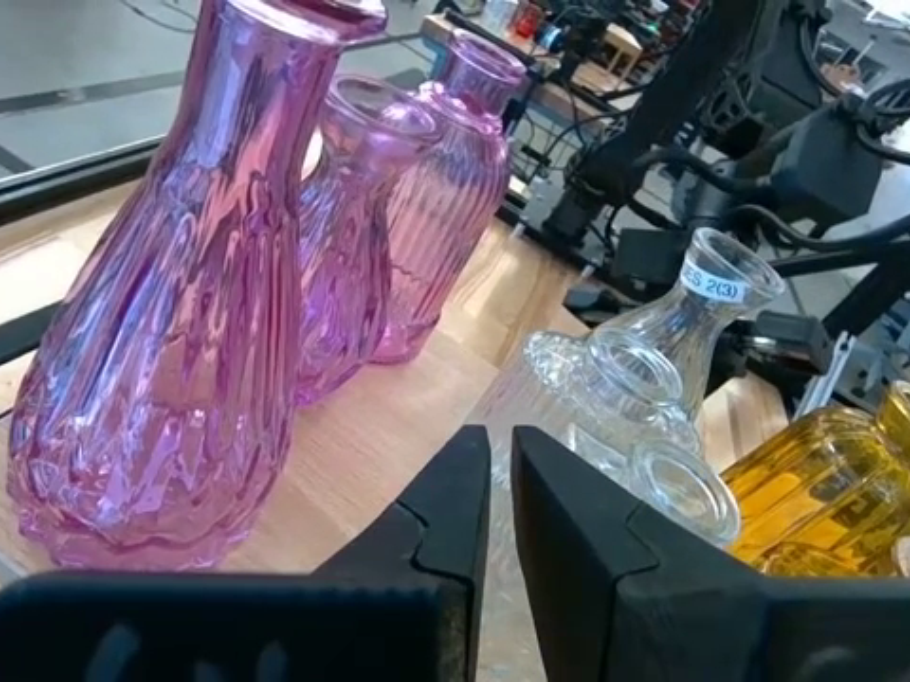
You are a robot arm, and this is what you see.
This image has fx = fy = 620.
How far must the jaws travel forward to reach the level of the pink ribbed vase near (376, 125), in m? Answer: 0.088 m
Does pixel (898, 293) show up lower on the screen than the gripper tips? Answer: no
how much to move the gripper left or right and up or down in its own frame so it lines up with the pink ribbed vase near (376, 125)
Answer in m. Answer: left by 0.031 m, up by 0.055 m
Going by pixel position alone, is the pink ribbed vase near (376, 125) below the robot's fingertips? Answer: no
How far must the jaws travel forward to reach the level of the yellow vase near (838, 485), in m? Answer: 0.072 m
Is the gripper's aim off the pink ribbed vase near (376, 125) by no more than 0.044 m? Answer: no
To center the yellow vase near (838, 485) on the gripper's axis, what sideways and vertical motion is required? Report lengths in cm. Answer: right by 11.4 cm, down by 5.3 cm
